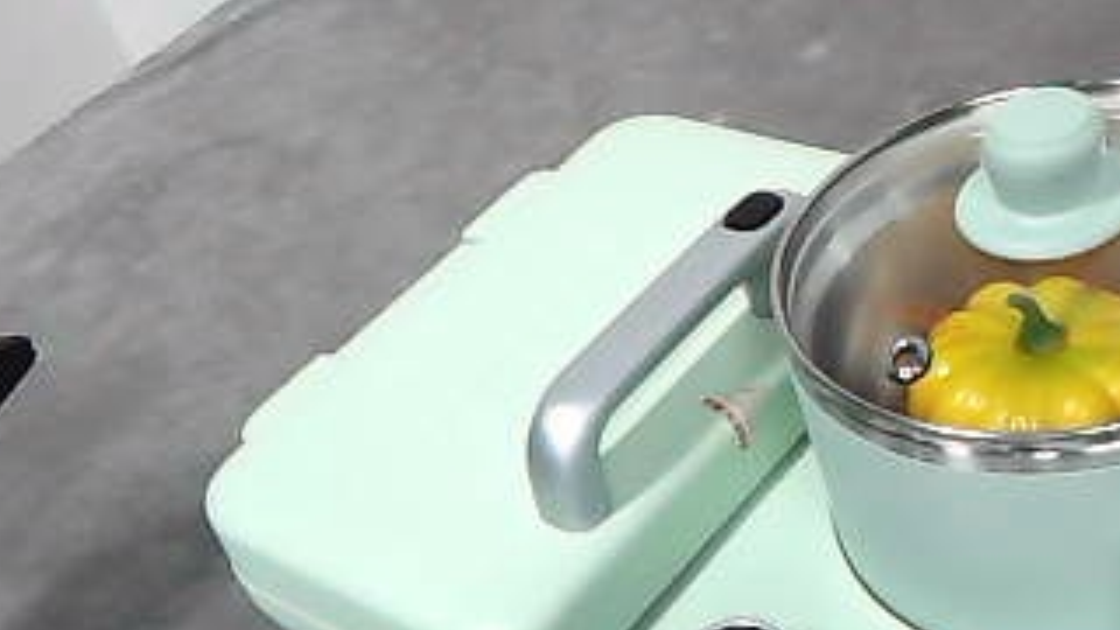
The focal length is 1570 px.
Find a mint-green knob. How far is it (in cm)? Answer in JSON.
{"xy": [1048, 190], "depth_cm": 41.3}
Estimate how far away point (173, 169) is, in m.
0.895
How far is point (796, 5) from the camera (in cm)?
85.9
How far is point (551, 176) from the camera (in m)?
0.635
